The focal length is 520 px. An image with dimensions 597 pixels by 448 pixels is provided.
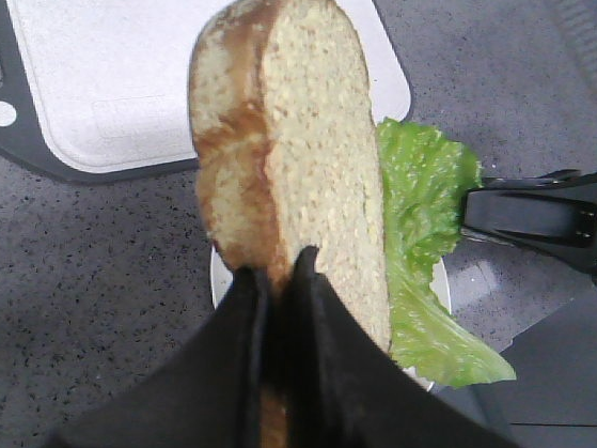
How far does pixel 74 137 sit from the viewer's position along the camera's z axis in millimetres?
302

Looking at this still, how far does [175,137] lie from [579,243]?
246 mm

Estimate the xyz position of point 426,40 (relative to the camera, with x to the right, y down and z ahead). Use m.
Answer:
(0.125, -0.179, 0.505)

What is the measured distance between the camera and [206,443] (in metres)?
0.06

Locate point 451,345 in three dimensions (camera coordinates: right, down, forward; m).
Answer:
(0.085, 0.067, 0.300)

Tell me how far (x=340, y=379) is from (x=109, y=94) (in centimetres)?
29.3

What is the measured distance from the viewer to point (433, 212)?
0.31 meters

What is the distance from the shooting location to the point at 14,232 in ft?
0.91

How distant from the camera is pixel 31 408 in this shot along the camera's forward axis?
0.855ft

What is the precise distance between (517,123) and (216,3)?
0.33m

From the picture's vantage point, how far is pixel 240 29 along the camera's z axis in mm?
113

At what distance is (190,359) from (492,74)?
0.54 metres

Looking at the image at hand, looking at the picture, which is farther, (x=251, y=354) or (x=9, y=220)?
(x=9, y=220)

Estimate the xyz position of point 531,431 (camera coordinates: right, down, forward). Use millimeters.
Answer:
(550, 488, 1298)

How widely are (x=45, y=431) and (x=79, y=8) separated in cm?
24.9

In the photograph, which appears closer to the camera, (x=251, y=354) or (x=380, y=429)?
(x=380, y=429)

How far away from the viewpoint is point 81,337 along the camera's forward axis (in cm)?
28.1

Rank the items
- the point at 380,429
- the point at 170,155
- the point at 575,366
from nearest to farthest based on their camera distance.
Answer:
the point at 380,429 < the point at 170,155 < the point at 575,366

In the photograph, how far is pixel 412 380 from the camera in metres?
0.08

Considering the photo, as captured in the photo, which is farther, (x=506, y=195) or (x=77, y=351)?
(x=506, y=195)

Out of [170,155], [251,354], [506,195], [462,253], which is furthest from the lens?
[462,253]

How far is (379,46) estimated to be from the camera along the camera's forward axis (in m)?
0.46

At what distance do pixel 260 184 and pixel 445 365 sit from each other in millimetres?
226
